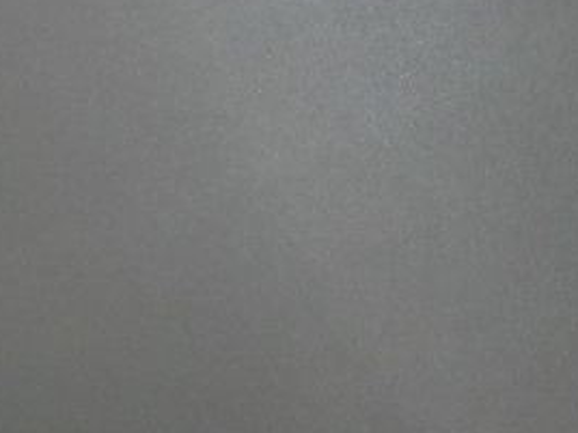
The depth of the surface at [328, 408] is 27.7 cm.
Looking through the camera, the surface at [39, 319] is about 28.7 cm away.
The distance from the camera to the surface at [384, 169] is 29.9 cm.
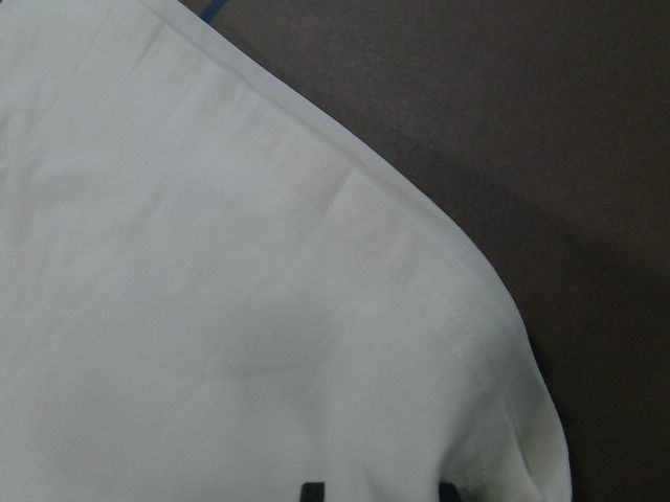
The depth of the surface at [653, 461] is 14.4 cm.
Looking through the camera, the surface at [291, 228] is about 21.1 cm away.
The distance from the camera to the surface at [288, 62] is 24.4 cm.
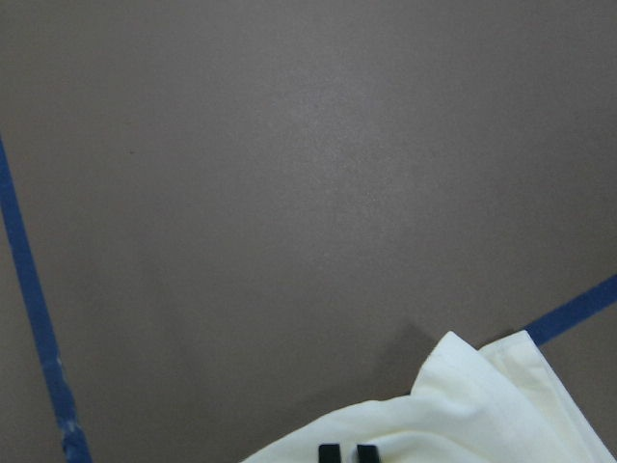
The depth of the surface at [314, 155] is 24.3 cm.
Looking through the camera, the surface at [281, 412] is about 19.4 cm away.
The distance from the camera to the surface at [584, 365] is 18.9 cm.
